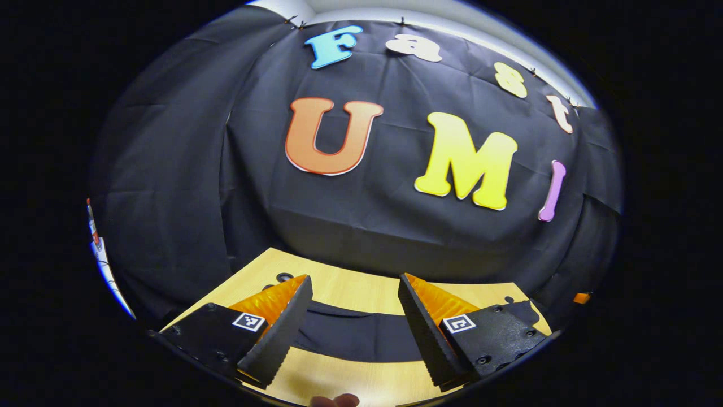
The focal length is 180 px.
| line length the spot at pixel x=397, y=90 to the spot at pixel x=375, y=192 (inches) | 15 |
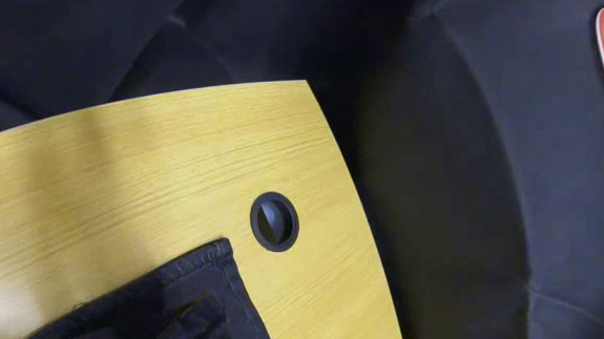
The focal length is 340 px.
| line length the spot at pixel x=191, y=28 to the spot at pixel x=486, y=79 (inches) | 16 |
